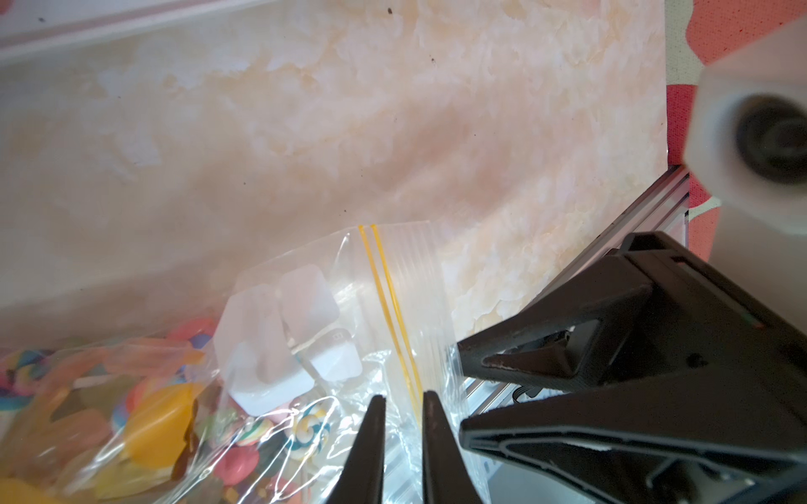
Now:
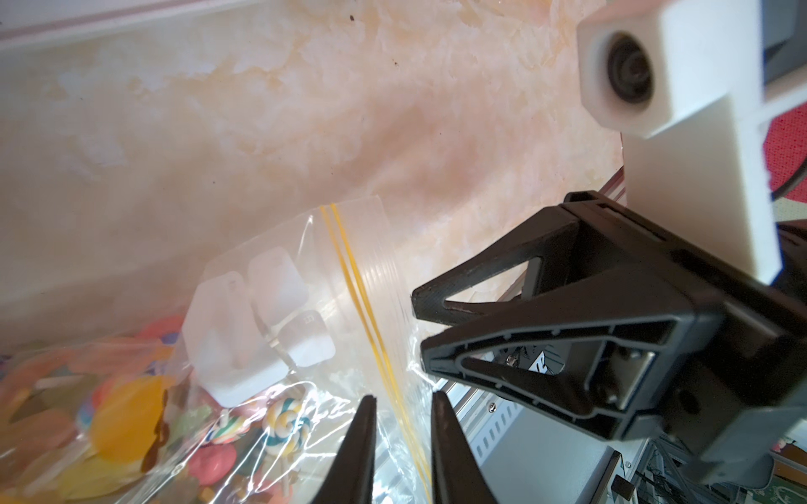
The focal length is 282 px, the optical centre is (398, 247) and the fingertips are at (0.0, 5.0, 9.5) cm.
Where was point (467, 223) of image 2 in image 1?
[496, 229]
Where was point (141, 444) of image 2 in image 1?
[171, 450]
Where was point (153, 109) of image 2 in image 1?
[187, 108]
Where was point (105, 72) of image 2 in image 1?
[142, 70]
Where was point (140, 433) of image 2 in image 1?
[171, 439]
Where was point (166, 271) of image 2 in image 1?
[196, 270]
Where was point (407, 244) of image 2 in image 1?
[433, 249]
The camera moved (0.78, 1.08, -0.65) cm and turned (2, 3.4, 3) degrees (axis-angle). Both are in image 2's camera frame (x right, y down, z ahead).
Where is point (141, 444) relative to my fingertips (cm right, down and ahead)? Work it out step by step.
Match in image 1: (171, 450)
Lens distortion: small
Without the rotation = (171, 450) rotated by (-2, -3.4, -3) degrees = (147, 490)
Disparity in y = 490 - 444 = 46 px
Pixels from centre = 490 - 247 = 243 px
Depth = (focal length * move down - pixels from centre * move ahead) / disparity = (282 * 1.08 - 243 * (-0.65)) / 46 = (304.56 - (-157.95)) / 46 = 462.51 / 46 = 10.1 cm
Right of the camera ~ -9.2 cm
Down from the camera ~ 6.6 cm
Offset = (right, down, depth) - fingertips = (-9.2, 6.6, 10.1) - (0.0, 5.0, 9.5) = (-9.2, 1.6, 0.6) cm
Is that point where the fingertips would close? no
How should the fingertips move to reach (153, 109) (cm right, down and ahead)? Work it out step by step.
Match in image 1: (187, 108)
Lens distortion: small
Without the rotation = (187, 108) rotated by (-2, -3.4, -3) degrees = (156, 126)
Disparity in y = 126 - 109 = 17 px
Pixels from centre = 126 - 247 = -121 px
Depth = (focal length * move down - pixels from centre * move ahead) / disparity = (282 * 1.08 - (-121) * (-0.65)) / 17 = (304.56 - 78.65) / 17 = 225.91 / 17 = 13.3 cm
Right of the camera ~ -11.6 cm
Down from the camera ~ -6.1 cm
Offset = (right, down, depth) - fingertips = (-11.6, -6.1, 13.3) - (0.0, 5.0, 9.5) = (-11.6, -11.1, 3.8) cm
Is that point where the fingertips would close? no
